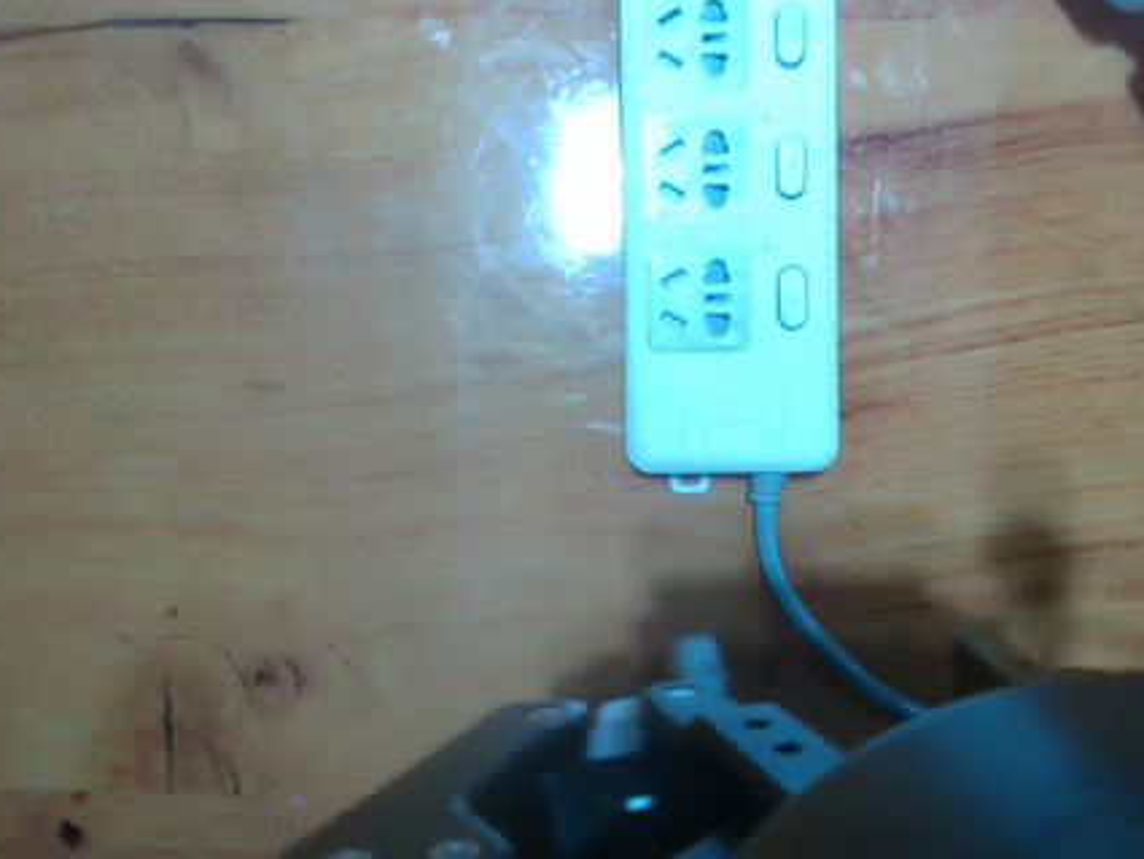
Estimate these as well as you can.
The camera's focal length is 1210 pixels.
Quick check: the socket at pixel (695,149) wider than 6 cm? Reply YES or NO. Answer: NO
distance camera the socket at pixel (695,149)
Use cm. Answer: 39.3 cm
